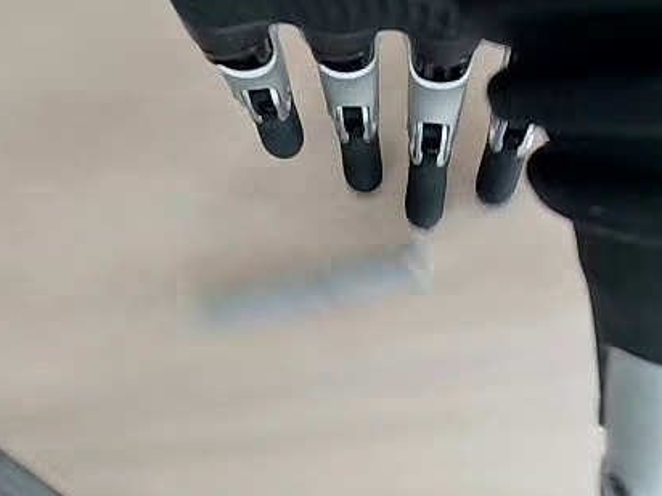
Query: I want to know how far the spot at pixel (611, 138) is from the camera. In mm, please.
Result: 54 millimetres.
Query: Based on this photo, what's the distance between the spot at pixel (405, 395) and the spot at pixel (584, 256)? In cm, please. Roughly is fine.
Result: 29 centimetres.
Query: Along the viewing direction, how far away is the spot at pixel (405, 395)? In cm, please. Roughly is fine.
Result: 34 centimetres.
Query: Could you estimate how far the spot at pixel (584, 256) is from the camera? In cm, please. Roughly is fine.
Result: 6 centimetres.
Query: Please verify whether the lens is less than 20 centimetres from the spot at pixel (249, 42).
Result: Yes.
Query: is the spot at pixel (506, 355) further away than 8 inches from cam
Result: Yes.
